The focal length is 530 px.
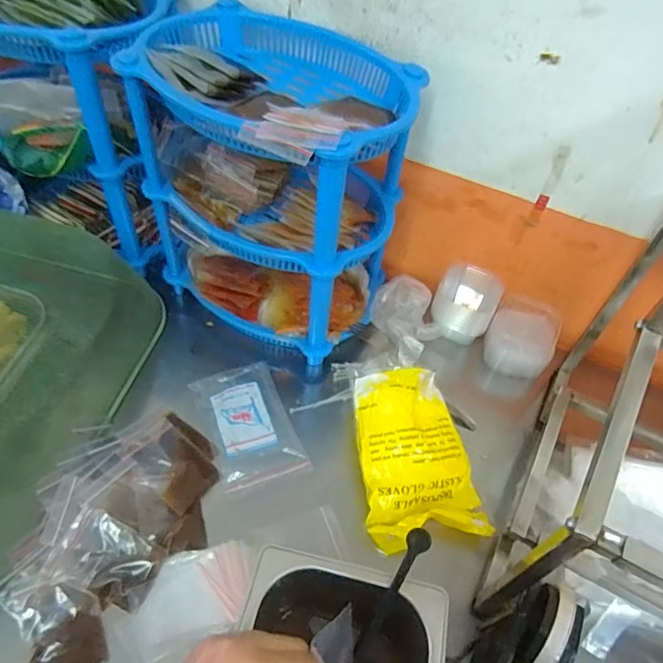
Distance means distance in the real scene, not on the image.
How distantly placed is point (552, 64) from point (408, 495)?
1.470 feet

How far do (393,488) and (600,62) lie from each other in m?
0.46

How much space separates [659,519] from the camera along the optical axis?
552mm

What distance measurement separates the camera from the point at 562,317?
2.298ft

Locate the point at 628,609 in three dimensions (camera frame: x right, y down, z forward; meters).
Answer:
(0.289, 0.272, 0.498)

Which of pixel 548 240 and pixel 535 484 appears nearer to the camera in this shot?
pixel 535 484

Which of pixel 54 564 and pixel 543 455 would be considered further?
pixel 543 455

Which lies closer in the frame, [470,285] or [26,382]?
[26,382]

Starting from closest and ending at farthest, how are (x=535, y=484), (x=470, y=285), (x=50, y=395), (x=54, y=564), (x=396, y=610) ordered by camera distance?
(x=396, y=610) → (x=54, y=564) → (x=535, y=484) → (x=50, y=395) → (x=470, y=285)

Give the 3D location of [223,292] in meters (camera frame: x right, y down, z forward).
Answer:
(-0.141, -0.048, 0.696)

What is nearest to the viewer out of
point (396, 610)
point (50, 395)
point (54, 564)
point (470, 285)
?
point (396, 610)

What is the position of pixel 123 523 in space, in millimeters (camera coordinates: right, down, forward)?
(-207, 193, 517)

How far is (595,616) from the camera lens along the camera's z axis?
498 millimetres

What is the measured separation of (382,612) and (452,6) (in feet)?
1.82

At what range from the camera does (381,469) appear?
1.815 ft

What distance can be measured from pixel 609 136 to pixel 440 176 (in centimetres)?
18.1

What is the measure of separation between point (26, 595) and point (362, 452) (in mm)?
346

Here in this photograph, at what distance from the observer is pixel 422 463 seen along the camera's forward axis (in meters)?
0.56

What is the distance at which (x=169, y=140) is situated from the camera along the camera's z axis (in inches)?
25.59

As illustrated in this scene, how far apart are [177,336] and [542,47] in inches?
21.91

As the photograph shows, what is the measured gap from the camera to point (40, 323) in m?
0.62

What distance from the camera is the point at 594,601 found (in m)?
0.50

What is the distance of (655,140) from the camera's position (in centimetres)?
52.5
